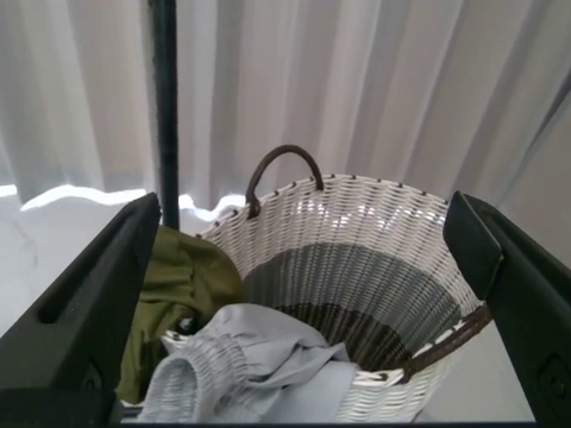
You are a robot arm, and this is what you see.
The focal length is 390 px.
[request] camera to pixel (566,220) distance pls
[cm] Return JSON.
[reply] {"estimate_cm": 97.8}
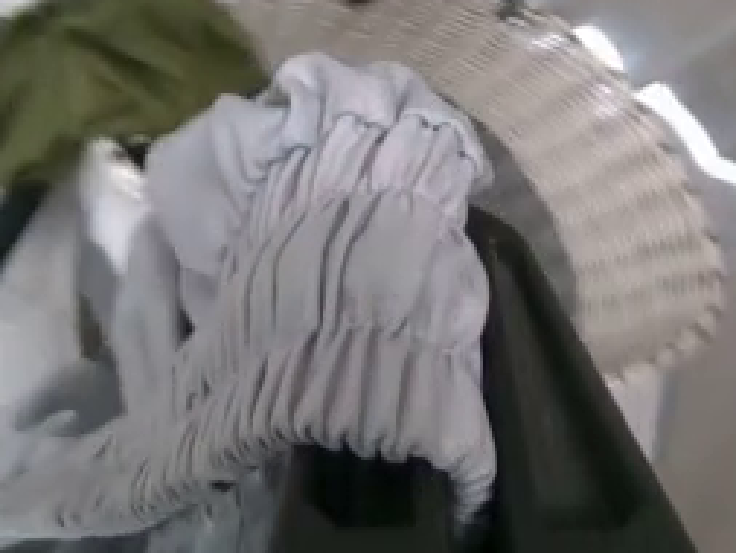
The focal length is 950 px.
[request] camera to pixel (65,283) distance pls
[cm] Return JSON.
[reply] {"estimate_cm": 95.7}
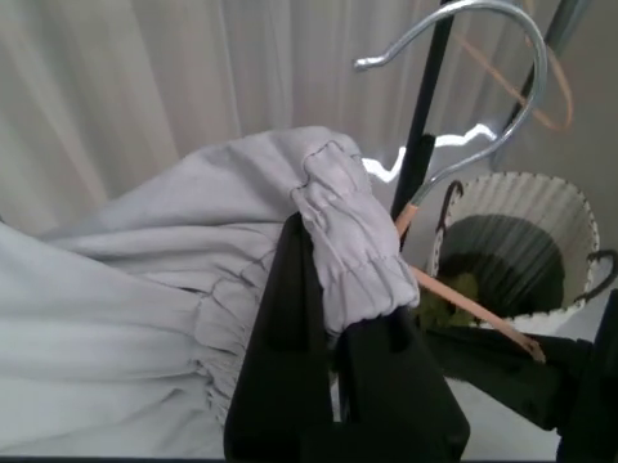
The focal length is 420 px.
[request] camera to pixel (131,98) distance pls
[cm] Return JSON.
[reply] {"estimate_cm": 108.0}
